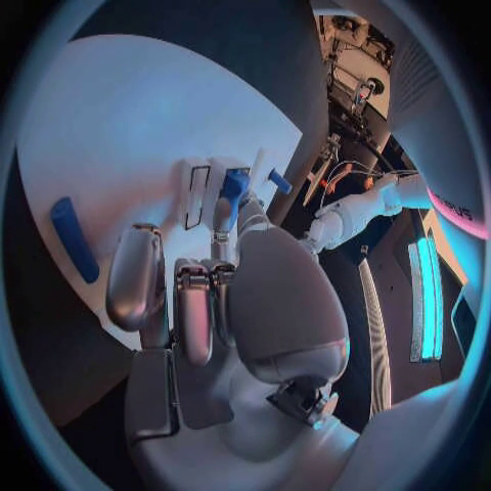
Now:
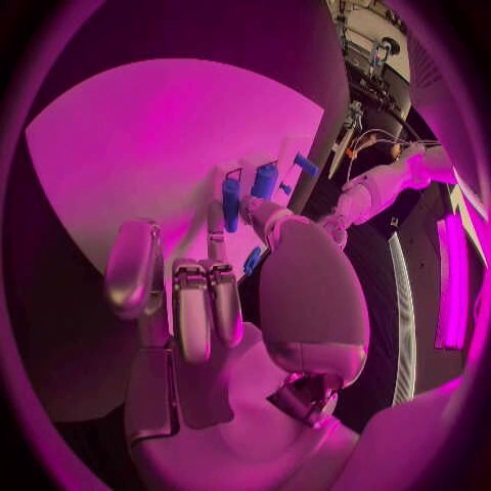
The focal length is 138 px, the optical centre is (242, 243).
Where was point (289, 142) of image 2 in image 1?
[265, 156]
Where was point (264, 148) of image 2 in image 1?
[238, 155]
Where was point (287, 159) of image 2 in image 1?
[262, 172]
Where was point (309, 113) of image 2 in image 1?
[287, 132]
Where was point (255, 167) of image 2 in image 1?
[224, 168]
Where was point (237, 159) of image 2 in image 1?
[207, 157]
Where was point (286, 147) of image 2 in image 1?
[262, 161]
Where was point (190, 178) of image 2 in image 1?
[155, 166]
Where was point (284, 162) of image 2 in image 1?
[259, 174]
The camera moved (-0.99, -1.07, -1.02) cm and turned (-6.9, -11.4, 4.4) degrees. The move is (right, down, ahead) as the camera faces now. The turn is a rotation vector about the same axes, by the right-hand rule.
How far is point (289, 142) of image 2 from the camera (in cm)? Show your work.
Same point in image 1: (265, 156)
Lens distortion: too large to triangulate
Depth ≈ 18.6 cm
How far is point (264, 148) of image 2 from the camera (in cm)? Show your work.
Same point in image 1: (238, 155)
Lens distortion: too large to triangulate
Depth ≈ 15.0 cm
